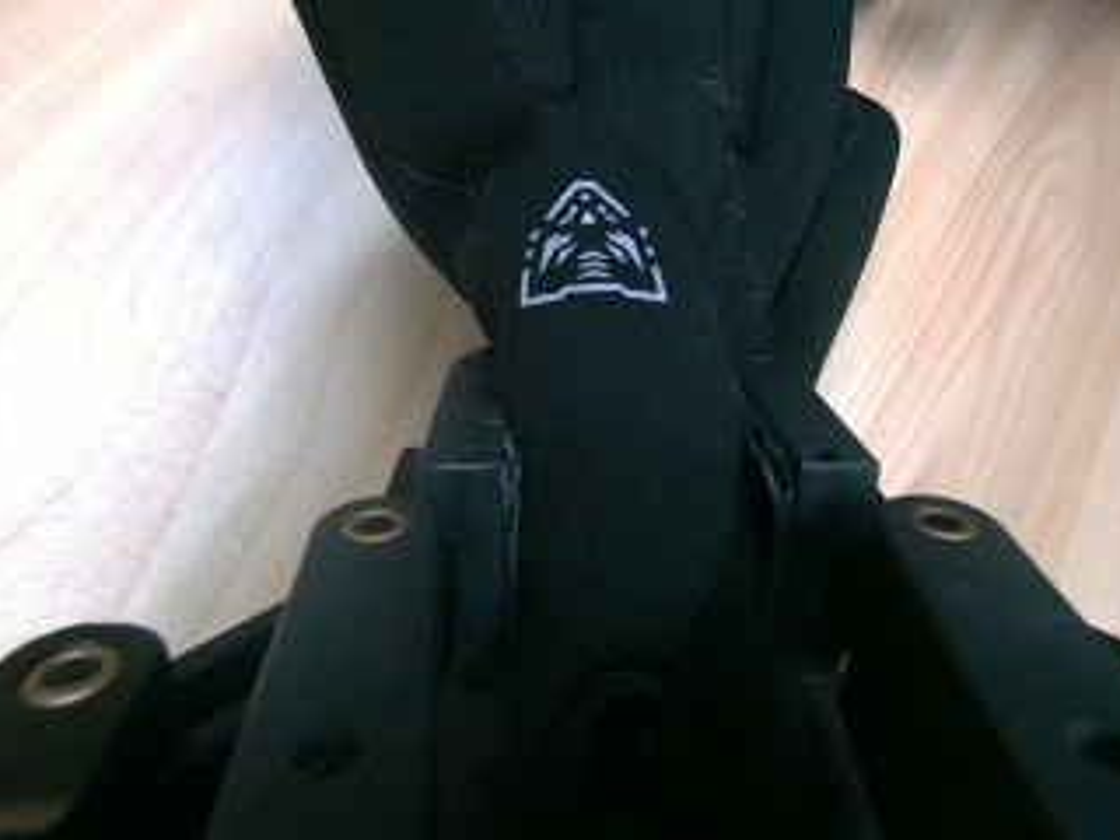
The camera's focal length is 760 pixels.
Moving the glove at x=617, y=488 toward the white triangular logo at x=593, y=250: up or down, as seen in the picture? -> Up.
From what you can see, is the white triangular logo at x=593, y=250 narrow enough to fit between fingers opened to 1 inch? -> Yes.
